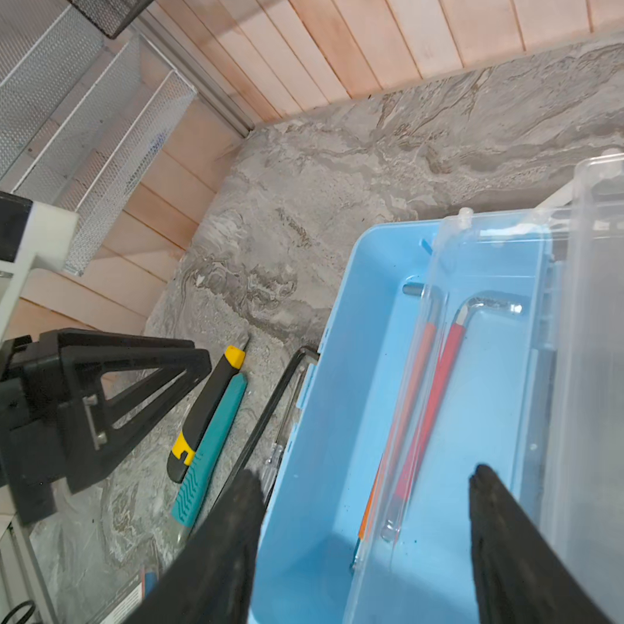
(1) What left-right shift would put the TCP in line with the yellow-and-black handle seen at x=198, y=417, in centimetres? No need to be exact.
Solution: 17 centimetres left, approximately.
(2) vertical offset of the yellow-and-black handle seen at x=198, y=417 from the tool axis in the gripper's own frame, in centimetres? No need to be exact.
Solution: Move the gripper 25 centimetres down.
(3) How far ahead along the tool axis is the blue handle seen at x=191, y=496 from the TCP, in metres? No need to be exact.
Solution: The blue handle seen at x=191, y=496: 0.20 metres.
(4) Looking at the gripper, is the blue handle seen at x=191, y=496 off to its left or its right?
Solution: Left, I think.
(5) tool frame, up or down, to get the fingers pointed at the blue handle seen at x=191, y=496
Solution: Go down.
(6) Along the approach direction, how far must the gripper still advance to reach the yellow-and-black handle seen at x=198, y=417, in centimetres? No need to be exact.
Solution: Roughly 26 centimetres.
